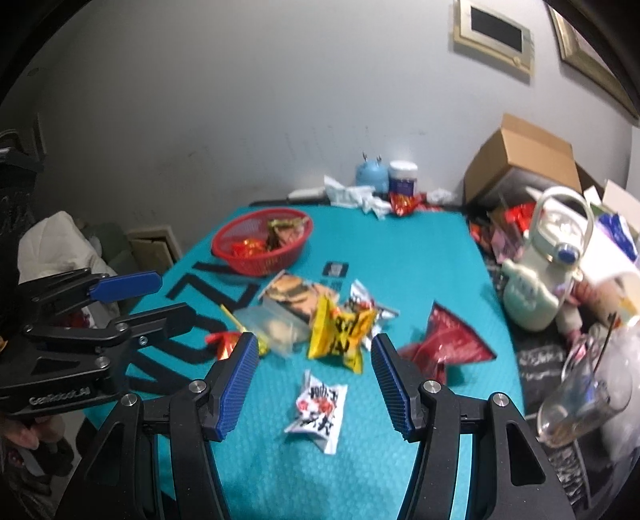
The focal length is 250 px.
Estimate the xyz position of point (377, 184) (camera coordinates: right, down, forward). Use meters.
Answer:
(0.148, -0.212, 0.549)

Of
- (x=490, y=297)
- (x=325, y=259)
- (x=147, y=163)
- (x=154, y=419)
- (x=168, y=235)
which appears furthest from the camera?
(x=168, y=235)

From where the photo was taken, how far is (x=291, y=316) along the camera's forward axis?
0.932 ft

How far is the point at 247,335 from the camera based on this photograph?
4.41 inches

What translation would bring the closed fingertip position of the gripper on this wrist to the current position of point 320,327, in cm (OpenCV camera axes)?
(0.5, 2.6, 14.9)

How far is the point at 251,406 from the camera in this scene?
23.2 centimetres

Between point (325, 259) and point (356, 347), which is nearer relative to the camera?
point (356, 347)

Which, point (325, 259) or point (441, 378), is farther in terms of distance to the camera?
point (325, 259)

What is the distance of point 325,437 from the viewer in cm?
18.5

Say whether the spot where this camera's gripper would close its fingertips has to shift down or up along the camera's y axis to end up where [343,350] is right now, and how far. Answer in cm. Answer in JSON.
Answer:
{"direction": "down", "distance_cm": 4.5}

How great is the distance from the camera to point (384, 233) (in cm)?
47.2

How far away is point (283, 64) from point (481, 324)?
2.298ft

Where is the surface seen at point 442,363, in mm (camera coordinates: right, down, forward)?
(119, 84, 196)

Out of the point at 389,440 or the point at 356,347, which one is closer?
the point at 389,440

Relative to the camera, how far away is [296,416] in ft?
0.67

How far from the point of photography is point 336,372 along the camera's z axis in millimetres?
258

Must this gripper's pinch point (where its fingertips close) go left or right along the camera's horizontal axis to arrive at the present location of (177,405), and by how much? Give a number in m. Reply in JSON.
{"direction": "left", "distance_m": 0.046}

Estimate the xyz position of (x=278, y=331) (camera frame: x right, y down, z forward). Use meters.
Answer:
(-0.041, 0.065, 0.269)

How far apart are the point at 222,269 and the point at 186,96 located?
0.60 metres

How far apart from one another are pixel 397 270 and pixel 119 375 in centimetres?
37.8

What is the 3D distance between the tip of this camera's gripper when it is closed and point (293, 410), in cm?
14.5

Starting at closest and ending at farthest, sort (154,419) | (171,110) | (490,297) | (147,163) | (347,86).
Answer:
(154,419) → (490,297) → (347,86) → (171,110) → (147,163)

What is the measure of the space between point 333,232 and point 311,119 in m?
0.32

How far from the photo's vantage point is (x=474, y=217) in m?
0.50

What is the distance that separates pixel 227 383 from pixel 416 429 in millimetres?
66

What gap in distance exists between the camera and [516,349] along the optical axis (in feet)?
0.77

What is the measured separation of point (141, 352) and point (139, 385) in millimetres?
58
